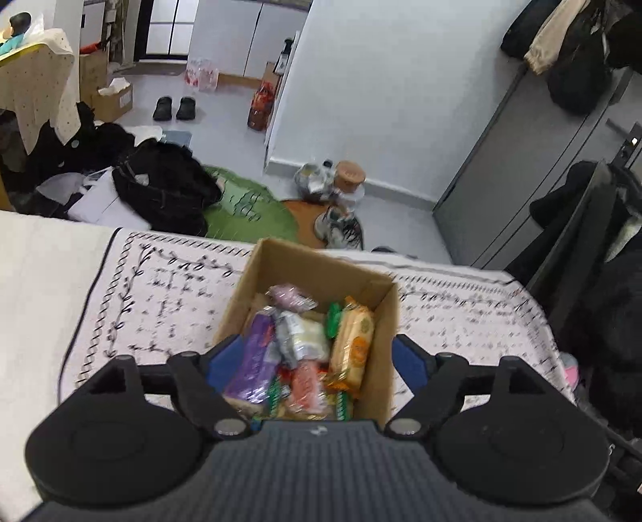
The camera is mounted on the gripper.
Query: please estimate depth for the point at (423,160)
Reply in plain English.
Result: It's 1.32 m away.
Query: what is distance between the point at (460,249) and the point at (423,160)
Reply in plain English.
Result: I get 0.47 m.
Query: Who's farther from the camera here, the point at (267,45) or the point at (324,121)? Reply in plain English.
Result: Farther: the point at (267,45)
